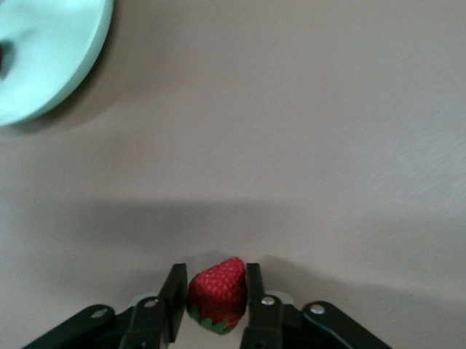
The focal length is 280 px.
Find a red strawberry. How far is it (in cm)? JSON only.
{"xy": [217, 294], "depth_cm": 13.3}
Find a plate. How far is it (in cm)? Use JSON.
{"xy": [52, 39], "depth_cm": 24.1}
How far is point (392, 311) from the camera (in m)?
0.157
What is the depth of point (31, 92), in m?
0.240
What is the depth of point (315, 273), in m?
0.168
